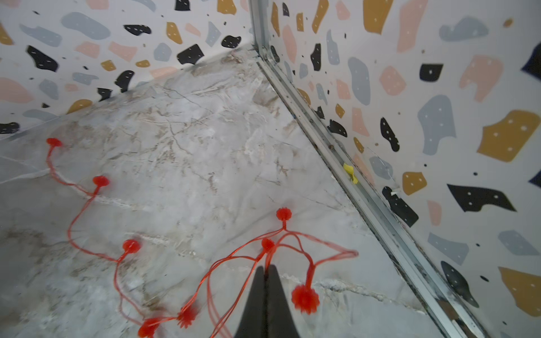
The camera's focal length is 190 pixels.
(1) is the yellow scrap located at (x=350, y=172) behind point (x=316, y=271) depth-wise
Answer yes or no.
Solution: Yes.
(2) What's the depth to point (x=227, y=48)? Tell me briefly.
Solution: Maybe 45.7 centimeters.
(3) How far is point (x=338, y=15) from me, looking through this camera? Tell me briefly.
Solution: The depth is 24.6 centimeters.
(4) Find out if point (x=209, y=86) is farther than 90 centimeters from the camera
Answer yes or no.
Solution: No.
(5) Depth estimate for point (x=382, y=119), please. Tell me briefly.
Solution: It's about 24.5 centimeters away.
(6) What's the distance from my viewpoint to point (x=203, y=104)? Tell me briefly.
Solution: Estimated at 36.2 centimeters.
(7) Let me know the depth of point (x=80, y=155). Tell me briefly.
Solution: I'd say 33.3 centimeters.
